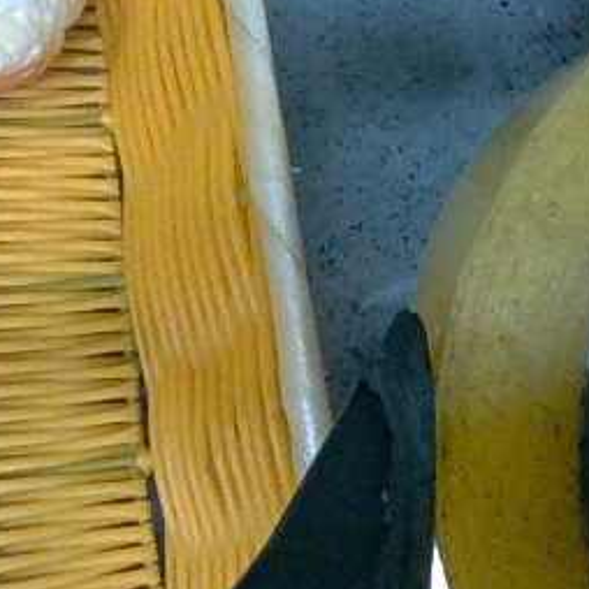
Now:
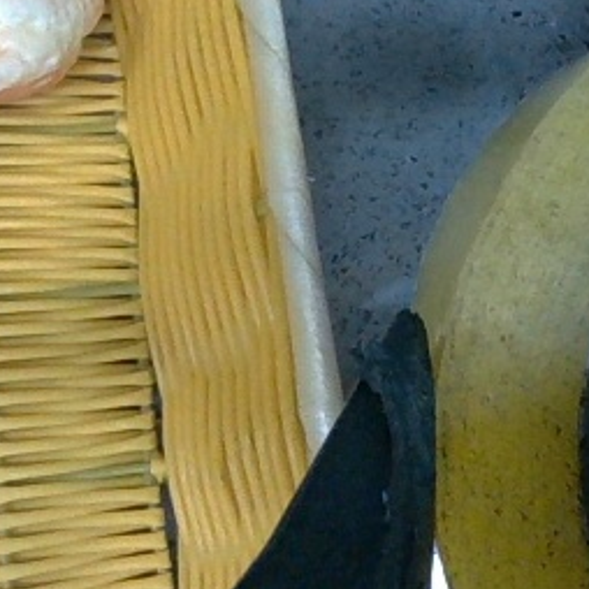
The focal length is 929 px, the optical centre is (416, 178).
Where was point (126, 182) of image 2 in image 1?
[111, 174]
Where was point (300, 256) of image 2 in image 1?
[282, 245]
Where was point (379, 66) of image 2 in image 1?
[365, 56]
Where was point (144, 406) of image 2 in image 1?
[131, 399]
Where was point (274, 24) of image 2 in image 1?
[256, 13]
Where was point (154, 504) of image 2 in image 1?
[140, 497]
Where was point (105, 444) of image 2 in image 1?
[91, 436]
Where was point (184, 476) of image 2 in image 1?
[170, 468]
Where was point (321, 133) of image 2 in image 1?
[307, 124]
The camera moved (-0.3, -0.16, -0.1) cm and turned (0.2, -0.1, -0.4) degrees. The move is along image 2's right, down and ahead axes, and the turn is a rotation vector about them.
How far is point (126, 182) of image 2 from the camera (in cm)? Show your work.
Match in image 1: (111, 174)
Lens distortion: small
Corrected for the turn = (111, 174) rotated by (-0.2, 0.1, 0.4) degrees = (113, 175)
Shift in x = 113 − 126 = -13 px
Pixels from centre = 113 − 416 = -303 px
Depth = (focal length × move right − pixels from centre × move ahead) ÷ shift = (929 × (-0.3) − (-303) × (-0.1)) ÷ (-13) = (-278.7 − 30.3) ÷ (-13) = -309 ÷ (-13) = 23.8 cm
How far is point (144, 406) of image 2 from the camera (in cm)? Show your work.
Match in image 1: (131, 399)
Lens distortion: small
Corrected for the turn = (131, 399) rotated by (-0.2, 0.1, 0.4) degrees = (131, 400)
Shift in x = 131 − 144 = -13 px
Pixels from centre = 131 − 416 = -285 px
Depth = (focal length × move right − pixels from centre × move ahead) ÷ shift = (929 × (-0.3) − (-285) × (-0.1)) ÷ (-13) = (-278.7 − 28.5) ÷ (-13) = -307.2 ÷ (-13) = 23.6 cm
